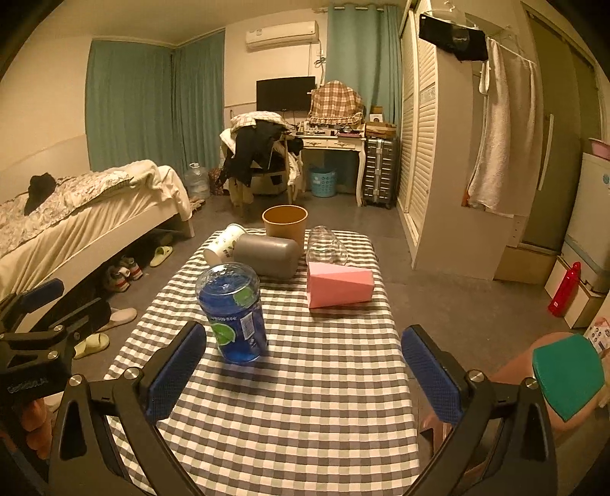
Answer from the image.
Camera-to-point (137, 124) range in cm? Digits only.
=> 218.2
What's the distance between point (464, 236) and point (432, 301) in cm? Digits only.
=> 43.2
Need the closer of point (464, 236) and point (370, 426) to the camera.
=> point (370, 426)
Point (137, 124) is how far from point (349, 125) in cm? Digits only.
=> 273.4
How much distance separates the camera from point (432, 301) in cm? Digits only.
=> 109.2
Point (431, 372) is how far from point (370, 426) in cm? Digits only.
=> 17.2
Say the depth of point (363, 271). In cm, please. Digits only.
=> 34.2
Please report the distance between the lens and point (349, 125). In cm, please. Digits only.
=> 219.0
